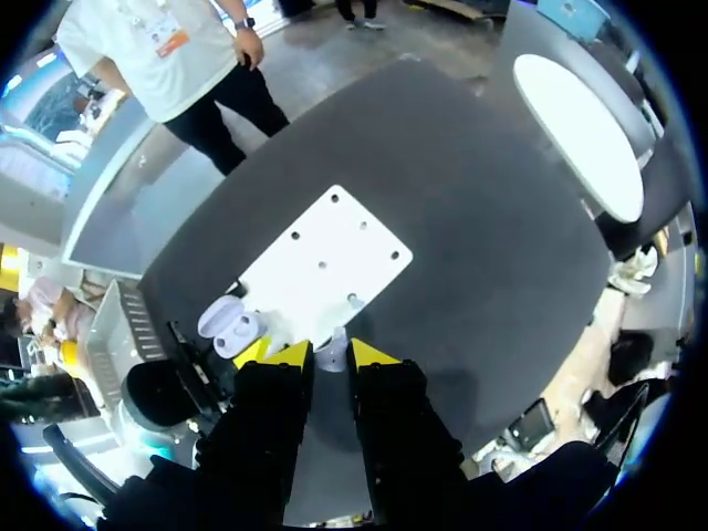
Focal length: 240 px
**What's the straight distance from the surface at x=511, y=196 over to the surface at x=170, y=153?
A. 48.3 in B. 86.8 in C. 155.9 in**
B

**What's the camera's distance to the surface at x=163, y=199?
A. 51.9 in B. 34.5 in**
A

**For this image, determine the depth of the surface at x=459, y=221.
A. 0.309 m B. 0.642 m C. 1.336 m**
A

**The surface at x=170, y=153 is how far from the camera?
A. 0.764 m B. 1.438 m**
B

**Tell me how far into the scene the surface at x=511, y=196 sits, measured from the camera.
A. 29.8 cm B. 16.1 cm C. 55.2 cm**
A

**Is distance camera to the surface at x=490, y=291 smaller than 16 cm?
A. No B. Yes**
A

